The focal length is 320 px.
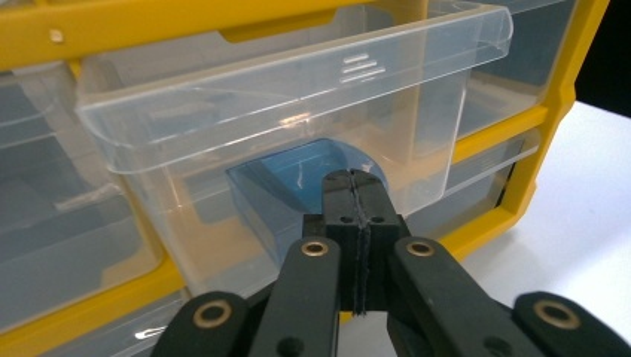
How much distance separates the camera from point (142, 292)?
127 millimetres

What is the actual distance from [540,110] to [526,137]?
0.063 feet

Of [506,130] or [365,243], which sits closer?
[365,243]

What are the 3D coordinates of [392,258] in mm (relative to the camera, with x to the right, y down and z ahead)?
(18, 19, 76)

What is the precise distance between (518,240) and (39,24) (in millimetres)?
326

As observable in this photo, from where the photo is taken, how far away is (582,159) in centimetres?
35.5

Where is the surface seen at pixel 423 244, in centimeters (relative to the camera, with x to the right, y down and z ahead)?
(2.5, 1.6, 7.6)

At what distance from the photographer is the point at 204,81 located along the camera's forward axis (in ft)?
0.226

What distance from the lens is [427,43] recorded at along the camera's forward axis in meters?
0.116

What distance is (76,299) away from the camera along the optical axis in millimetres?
120

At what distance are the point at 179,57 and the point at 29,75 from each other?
35 millimetres

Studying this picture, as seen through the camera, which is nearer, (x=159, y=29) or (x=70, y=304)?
(x=159, y=29)

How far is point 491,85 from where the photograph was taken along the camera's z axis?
0.593ft

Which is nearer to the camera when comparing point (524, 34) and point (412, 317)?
point (412, 317)

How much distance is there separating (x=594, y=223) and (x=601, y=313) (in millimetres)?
95

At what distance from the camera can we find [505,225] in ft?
0.875

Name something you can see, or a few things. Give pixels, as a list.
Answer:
- small blue bin (298, 182)
- clear drawer (298, 112)

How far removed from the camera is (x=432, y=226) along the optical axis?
0.237 m
